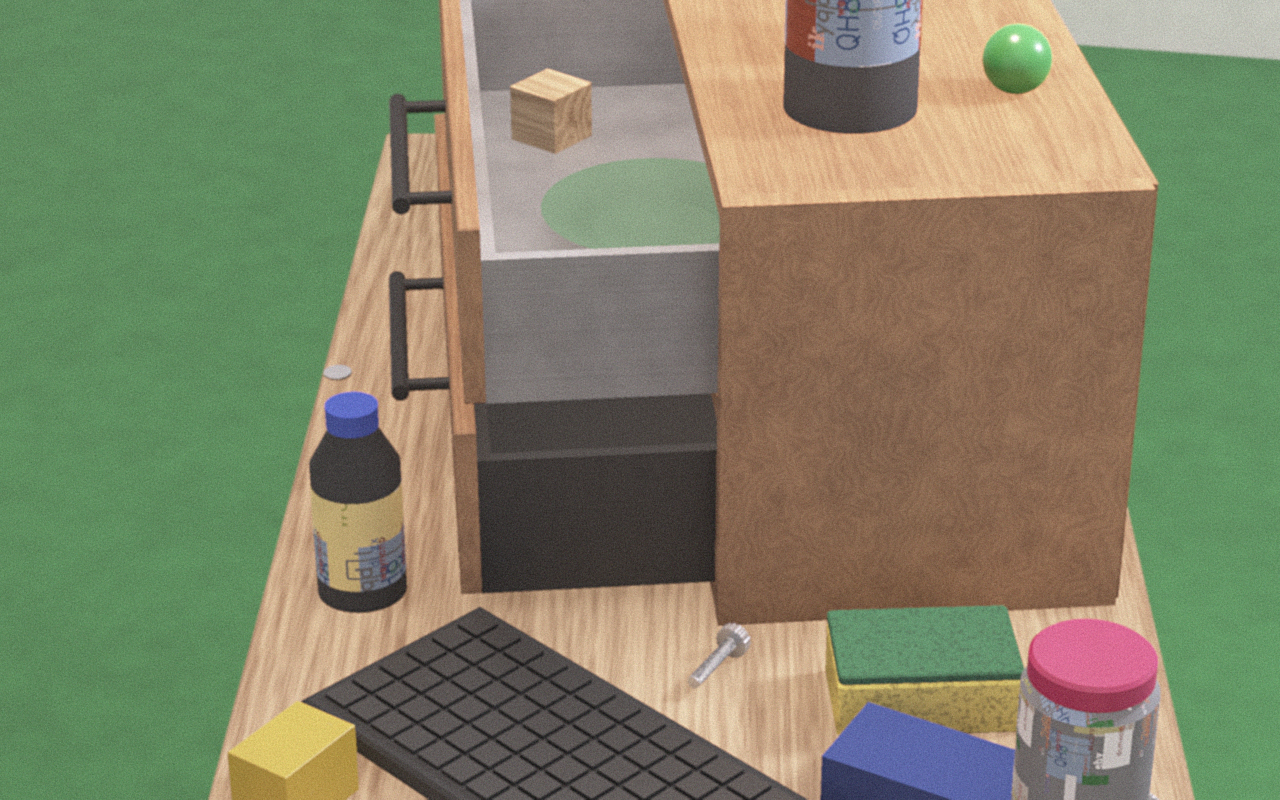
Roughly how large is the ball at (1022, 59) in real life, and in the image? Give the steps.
Real span ~ 3.9 cm
Edges: (982, 59), (1052, 59)
Span in the image = 1052 - 982 = 70 px
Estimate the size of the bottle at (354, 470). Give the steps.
Real span ~ 13.0 cm
Edges: (350, 392), (363, 612)
Span in the image = sqrt((363 - 350)**2 + (612 - 392)**2) = 220 px
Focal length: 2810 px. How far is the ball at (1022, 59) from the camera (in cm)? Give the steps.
Distance = focal length * real span / span in the image = 2810 * 3.9 / 70 = 156.6 cm
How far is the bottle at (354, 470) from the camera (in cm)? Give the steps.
Distance = focal length * real span / span in the image = 2810 * 13.0 / 220 = 166.0 cm
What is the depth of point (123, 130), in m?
4.381
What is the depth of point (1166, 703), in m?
1.532
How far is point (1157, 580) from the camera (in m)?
3.254
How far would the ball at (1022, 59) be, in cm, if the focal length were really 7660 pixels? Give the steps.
Distance = focal length * real span / span in the image = 7660 * 3.9 / 70 = 426.8 cm
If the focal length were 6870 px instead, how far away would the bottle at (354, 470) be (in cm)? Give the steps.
Distance = focal length * real span / span in the image = 6870 * 13.0 / 220 = 406.0 cm
